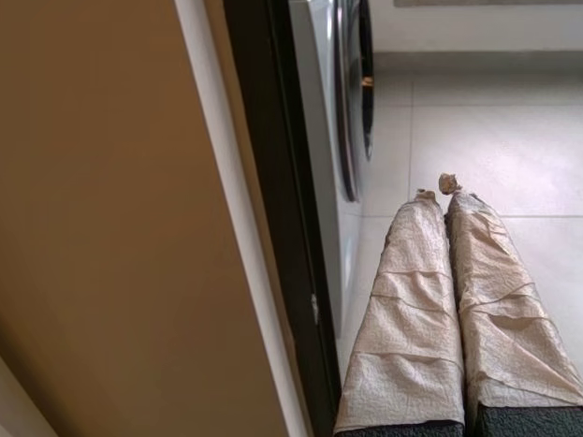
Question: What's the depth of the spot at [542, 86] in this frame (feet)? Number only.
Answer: 7.1

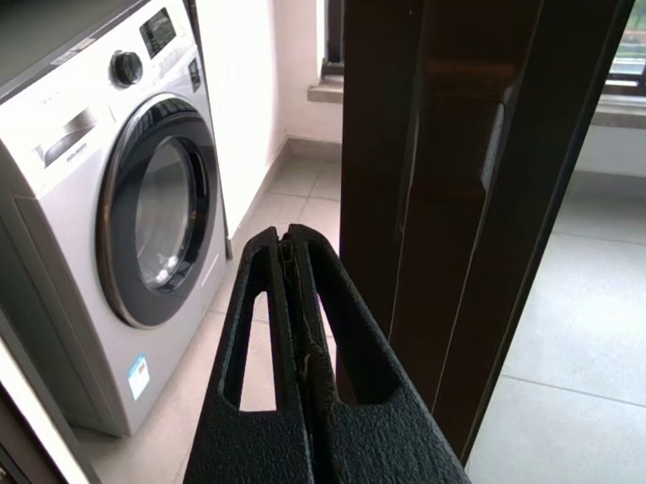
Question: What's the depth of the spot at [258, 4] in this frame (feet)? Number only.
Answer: 5.6

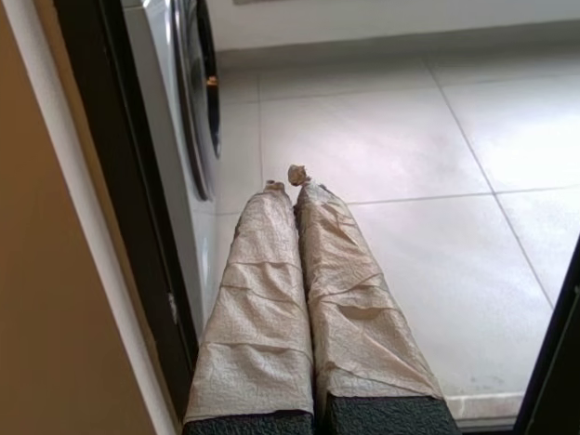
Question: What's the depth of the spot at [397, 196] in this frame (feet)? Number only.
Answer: 5.7

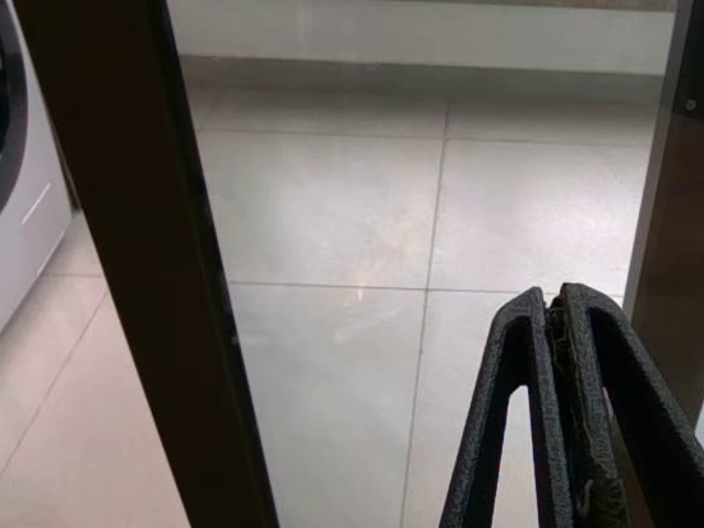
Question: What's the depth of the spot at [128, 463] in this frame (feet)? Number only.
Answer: 4.4

